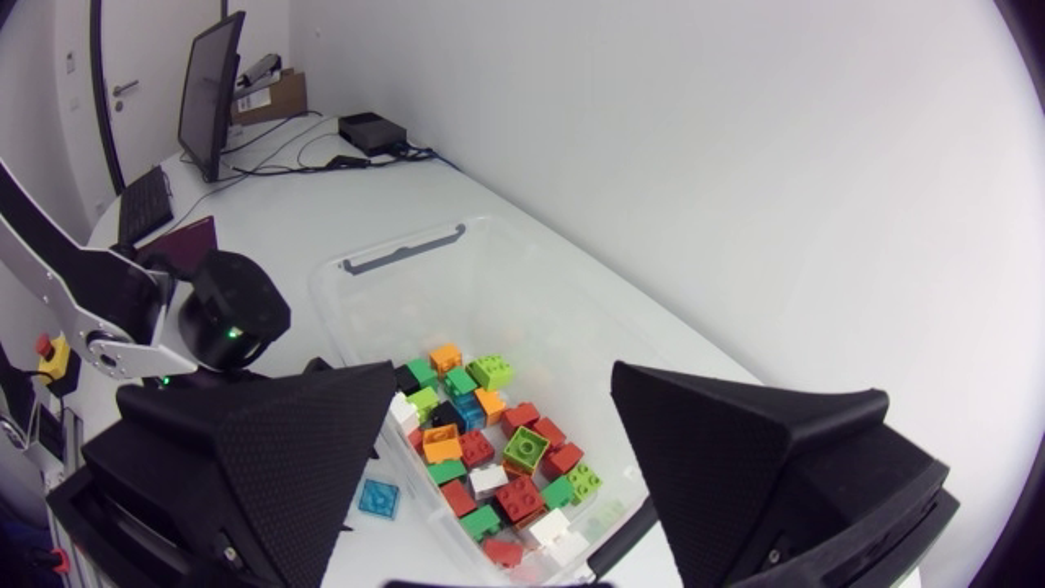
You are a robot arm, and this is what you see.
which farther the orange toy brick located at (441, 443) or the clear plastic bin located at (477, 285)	the clear plastic bin
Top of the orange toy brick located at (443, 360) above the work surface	1.5in
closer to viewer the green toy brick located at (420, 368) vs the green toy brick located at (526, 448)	the green toy brick located at (526, 448)
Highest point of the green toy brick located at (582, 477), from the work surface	1.1in
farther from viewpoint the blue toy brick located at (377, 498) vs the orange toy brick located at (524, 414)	the orange toy brick
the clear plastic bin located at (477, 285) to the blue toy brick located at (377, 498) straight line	9.3in
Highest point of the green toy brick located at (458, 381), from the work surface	1.4in
